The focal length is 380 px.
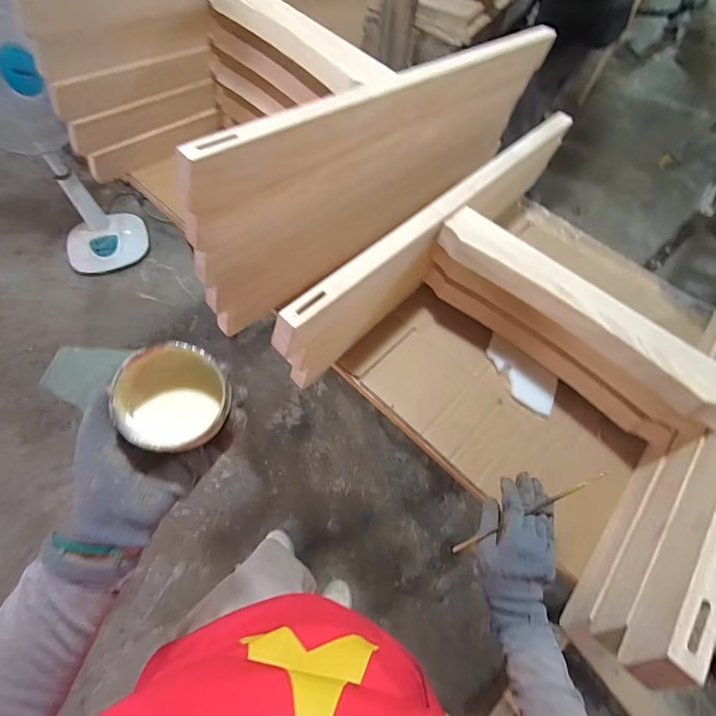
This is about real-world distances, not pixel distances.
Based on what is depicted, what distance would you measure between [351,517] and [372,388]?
2.662 ft

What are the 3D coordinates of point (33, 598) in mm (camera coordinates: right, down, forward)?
(-219, 162, 254)

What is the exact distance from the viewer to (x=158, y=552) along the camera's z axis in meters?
1.18

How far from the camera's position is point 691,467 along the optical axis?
0.47m

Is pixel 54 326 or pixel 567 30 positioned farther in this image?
pixel 54 326

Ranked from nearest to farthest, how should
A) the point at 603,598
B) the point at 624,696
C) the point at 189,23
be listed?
1. the point at 603,598
2. the point at 189,23
3. the point at 624,696

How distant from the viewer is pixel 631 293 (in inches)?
30.41

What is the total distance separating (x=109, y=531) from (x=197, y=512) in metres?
1.12

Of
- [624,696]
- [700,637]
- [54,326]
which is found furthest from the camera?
[54,326]

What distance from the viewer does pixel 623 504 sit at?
21.08 inches

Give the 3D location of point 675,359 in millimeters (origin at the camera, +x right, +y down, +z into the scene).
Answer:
(411, 2, 488)

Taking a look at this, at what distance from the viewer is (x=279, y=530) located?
1.24 meters

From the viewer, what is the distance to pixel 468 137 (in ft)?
2.53

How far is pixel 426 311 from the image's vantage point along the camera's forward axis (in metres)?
0.69

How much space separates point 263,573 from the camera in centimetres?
59.1

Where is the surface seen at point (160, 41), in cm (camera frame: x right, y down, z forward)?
(-37.8, -60.7, 72.3)

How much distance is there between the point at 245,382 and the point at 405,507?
77.6 cm

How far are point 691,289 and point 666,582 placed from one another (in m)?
2.34

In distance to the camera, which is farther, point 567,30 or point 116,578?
point 567,30

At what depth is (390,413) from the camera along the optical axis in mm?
612

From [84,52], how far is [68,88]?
0.07m

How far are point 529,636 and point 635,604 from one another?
12.1cm

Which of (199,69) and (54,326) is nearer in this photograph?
(199,69)
